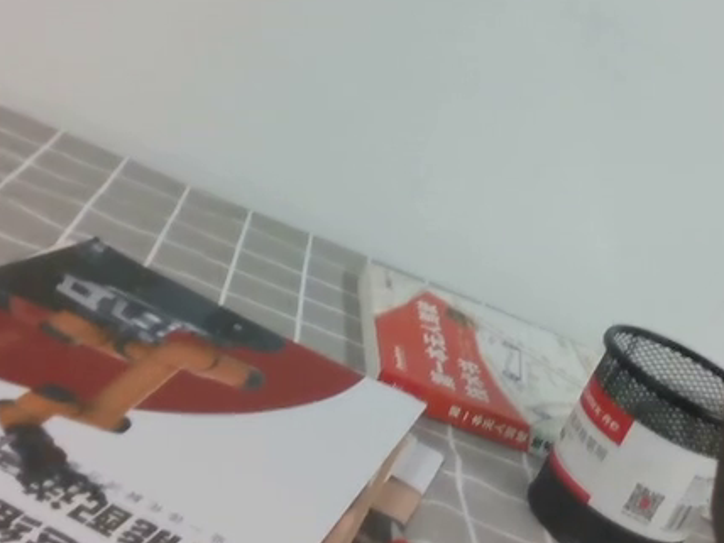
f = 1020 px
1. For this image, determine the depth of the plain white wall at 474,32. [meters] Answer in a sentence.
The camera is 0.732 m from the plain white wall at 474,32.
2. Next: the spot at pixel 587,257 or the spot at pixel 376,481, which is closer to the camera? Tell me briefly.
The spot at pixel 376,481 is closer.
3. Say whether the spot at pixel 604,49 is located less than 0.4 m from the camera that shot this. Write 1 for yes and 0 for no.
0
4. Depth to the spot at pixel 592,393, please. [meters] Tell me briefly.
0.529 m.
5. From the camera's point of view, which is nearer: the spot at pixel 51,496 or the spot at pixel 496,34? Tell me briefly.
The nearer one is the spot at pixel 51,496.
